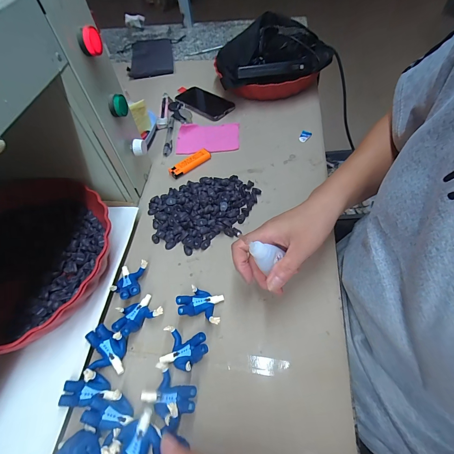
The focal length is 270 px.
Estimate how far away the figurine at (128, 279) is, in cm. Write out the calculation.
Opposite edges: (144, 259), (121, 299)
Physical span parallel to the image plane ≈ 6.1 cm
Apparent span = sqrt((144 - 121)^2 + (299 - 259)^2) = 46 px
Depth = focal length * physical span / apparent span = 270 * 6.1 / 46 = 35.8 cm
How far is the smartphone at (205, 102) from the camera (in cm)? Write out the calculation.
Opposite edges: (180, 93), (227, 114)
Physical span parallel to the image plane ≈ 11.5 cm
Apparent span = sqrt((227 - 180)^2 + (114 - 93)^2) = 51 px
Depth = focal length * physical span / apparent span = 270 * 11.5 / 51 = 60.9 cm
